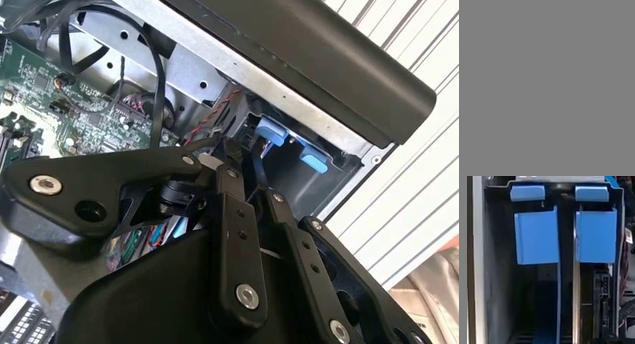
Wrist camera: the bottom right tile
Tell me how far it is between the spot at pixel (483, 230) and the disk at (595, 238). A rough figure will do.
The distance is about 55 mm.
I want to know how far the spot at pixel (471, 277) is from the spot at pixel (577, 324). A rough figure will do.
Estimated: 61 mm.
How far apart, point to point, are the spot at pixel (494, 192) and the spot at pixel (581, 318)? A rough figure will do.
Straight line: 79 mm.
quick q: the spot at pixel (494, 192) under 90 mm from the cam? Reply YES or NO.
NO
